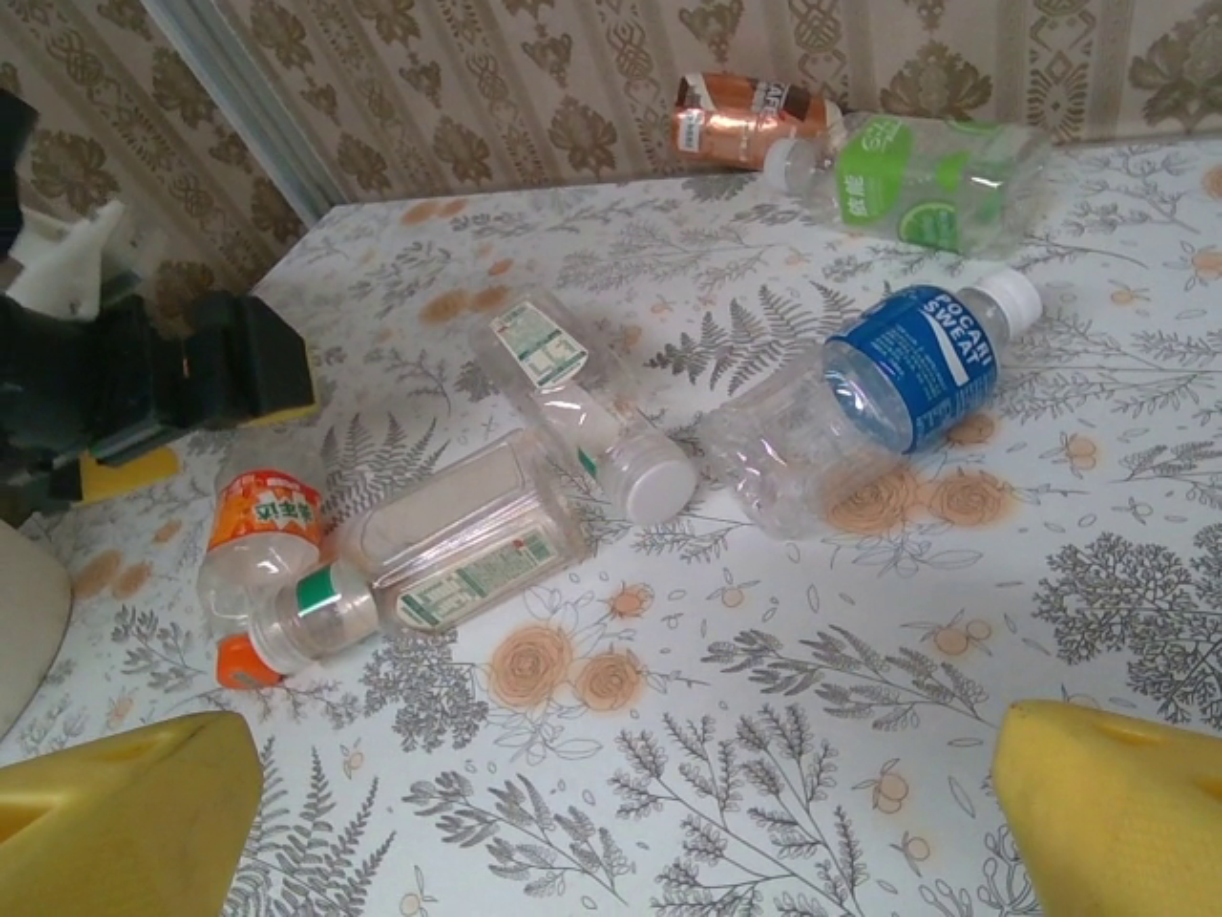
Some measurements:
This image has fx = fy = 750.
Prompt: In which direction, leftward or rightward from the camera, would a sideways sweep of the long bottle near (951, 186) bring it into contact with the orange-label bottle near (260, 501)?
a: leftward b: rightward
Response: a

Prompt: Would sliding the long bottle near (951, 186) leftward in the image start closing the horizontal gap to the orange-label bottle near (260, 501)?
a: no b: yes
Response: b

